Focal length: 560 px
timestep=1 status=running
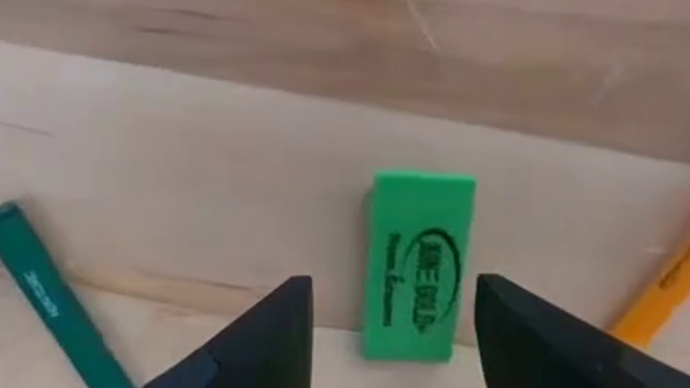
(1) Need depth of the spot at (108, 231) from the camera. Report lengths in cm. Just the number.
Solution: 11.9
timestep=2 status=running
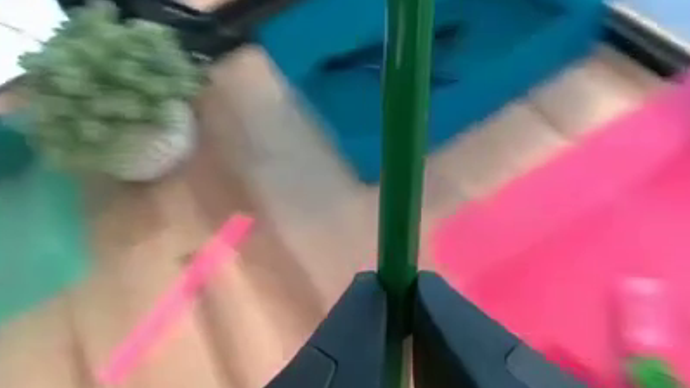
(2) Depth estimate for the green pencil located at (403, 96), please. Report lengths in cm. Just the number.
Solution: 9.1
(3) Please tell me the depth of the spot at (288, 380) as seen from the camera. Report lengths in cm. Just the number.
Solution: 6.5
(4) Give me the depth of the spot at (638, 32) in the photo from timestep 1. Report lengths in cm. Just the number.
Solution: 10.3
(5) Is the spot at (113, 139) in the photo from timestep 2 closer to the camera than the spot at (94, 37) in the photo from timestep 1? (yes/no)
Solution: no
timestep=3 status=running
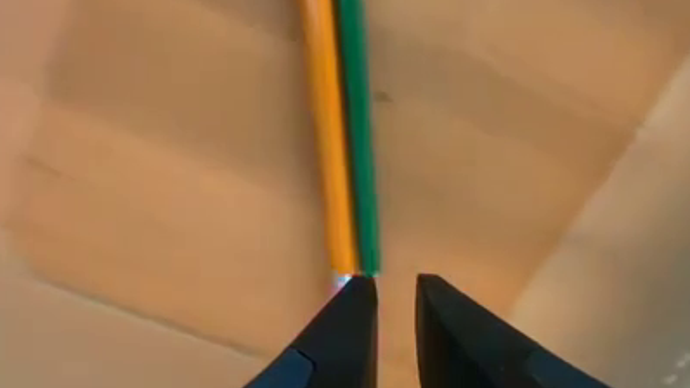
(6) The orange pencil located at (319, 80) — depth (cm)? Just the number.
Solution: 16.0
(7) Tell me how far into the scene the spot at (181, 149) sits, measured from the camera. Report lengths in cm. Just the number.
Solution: 17.1
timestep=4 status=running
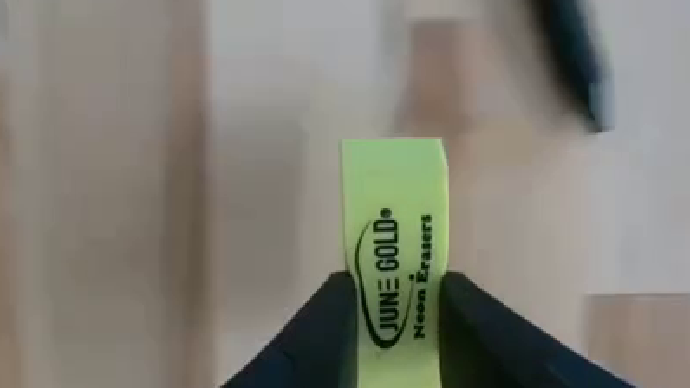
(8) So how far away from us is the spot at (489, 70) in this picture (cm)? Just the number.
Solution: 12.5
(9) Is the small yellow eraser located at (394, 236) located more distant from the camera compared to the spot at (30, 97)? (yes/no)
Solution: no
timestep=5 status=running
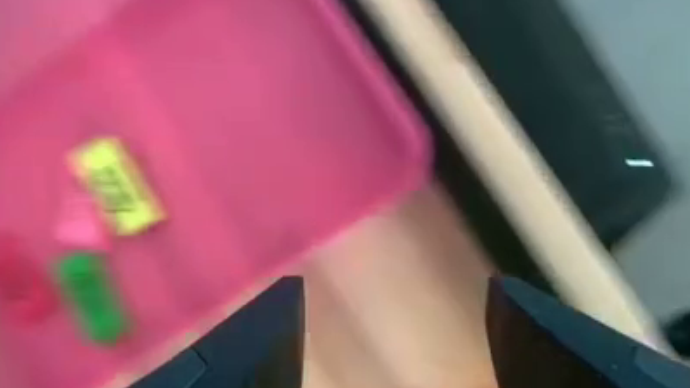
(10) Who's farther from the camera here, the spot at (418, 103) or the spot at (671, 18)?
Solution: spot at (671, 18)
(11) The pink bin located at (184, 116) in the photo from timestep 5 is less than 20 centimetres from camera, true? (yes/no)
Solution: no
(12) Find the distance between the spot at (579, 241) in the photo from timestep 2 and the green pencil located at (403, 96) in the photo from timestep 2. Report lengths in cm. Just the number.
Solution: 33.1
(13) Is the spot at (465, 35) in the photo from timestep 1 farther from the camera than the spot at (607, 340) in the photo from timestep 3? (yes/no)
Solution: no
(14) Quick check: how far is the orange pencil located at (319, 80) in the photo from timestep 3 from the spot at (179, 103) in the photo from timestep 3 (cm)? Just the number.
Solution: 4.2
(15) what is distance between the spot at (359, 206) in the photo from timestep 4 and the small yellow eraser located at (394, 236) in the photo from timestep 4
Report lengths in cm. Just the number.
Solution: 0.8
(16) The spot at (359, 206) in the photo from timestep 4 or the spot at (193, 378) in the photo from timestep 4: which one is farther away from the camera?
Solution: spot at (193, 378) in the photo from timestep 4
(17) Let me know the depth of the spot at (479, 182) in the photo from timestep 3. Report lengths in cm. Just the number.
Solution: 18.1
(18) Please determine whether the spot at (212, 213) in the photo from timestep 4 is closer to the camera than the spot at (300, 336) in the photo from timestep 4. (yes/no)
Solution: no
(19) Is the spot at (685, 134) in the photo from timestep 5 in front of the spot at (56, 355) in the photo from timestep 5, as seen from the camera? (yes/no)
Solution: no
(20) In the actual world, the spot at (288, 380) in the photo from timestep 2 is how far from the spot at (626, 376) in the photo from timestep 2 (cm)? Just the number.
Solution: 32.0
